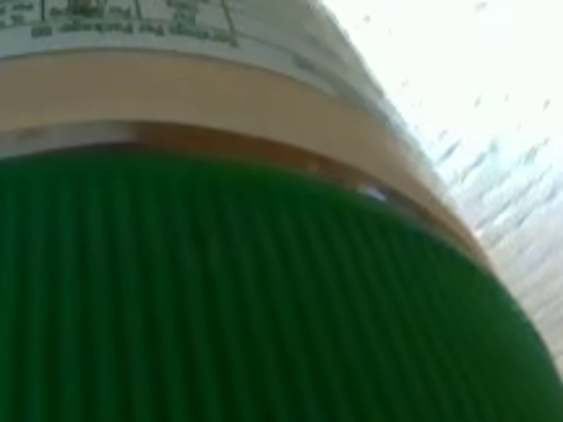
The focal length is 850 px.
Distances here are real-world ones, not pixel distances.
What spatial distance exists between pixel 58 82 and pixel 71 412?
0.028 meters

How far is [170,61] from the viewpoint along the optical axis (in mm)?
67

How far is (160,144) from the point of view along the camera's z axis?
0.060 metres

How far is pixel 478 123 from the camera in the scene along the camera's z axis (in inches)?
5.17

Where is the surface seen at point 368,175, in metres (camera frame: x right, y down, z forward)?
(0.006, -0.003, 0.068)

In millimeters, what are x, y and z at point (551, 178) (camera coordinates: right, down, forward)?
(39, -5, 141)

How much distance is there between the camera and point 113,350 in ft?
0.157

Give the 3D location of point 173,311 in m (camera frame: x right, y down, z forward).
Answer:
(-0.007, 0.006, 0.051)

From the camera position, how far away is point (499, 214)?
144 millimetres

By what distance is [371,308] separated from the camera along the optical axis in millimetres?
57

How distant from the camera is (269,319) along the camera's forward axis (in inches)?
2.08

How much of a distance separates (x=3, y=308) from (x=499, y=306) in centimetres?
3.7

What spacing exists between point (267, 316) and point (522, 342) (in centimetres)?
2.3

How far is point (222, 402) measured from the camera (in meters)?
0.048

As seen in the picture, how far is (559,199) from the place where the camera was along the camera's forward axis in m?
0.144

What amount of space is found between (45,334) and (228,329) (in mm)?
11
